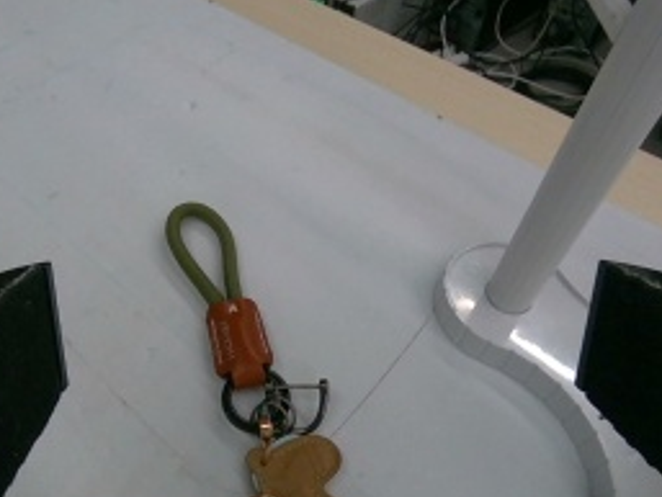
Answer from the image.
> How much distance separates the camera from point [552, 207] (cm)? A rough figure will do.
Approximately 21 centimeters.
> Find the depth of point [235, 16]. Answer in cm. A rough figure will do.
The depth is 40 centimeters.
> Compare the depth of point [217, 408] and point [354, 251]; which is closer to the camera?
I'd say point [217, 408].
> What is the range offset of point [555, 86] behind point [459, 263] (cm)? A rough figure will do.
Roughly 123 centimeters.
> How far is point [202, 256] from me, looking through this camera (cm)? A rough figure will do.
About 27 centimeters.
